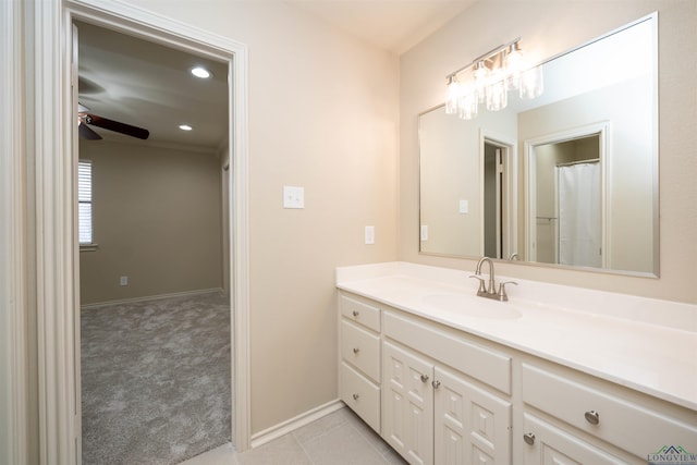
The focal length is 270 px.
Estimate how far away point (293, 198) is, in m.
1.601
